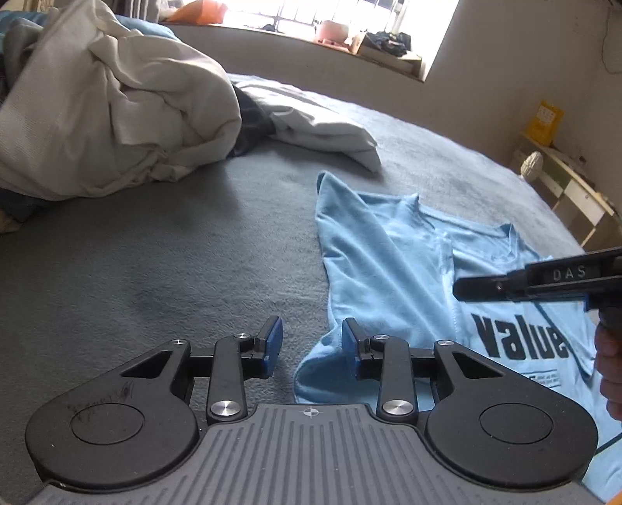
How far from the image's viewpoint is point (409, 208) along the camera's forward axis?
33.5 centimetres

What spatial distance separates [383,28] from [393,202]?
2.006 m

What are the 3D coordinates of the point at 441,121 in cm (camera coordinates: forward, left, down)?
(136.9, -71.4, -73.6)

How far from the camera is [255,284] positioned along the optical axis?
20.2 cm

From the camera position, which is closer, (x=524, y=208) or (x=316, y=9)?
(x=524, y=208)

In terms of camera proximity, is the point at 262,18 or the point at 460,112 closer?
the point at 460,112

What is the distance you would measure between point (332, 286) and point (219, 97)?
22.5 centimetres

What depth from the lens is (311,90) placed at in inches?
50.17

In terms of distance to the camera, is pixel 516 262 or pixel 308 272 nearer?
pixel 308 272

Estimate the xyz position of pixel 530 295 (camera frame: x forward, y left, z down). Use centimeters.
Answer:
(13.8, -13.1, 2.3)

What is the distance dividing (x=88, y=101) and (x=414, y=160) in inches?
20.75

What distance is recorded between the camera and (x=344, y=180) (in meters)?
0.354

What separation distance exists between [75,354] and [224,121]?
255 mm

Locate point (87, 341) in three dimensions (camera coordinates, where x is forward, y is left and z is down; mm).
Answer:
(132, 135, 52)

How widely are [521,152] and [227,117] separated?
1.775 m

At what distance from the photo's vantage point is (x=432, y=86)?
125.1 centimetres

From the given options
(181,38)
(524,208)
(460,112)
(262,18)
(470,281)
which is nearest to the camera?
(470,281)

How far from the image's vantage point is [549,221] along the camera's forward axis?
61.4cm

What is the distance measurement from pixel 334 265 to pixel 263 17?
211.5 cm

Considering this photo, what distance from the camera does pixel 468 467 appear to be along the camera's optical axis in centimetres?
4.0

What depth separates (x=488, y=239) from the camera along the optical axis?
0.370 meters

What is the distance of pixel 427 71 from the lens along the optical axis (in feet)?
3.999

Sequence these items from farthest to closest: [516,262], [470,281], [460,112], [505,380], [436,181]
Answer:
[460,112] > [436,181] > [516,262] > [470,281] > [505,380]
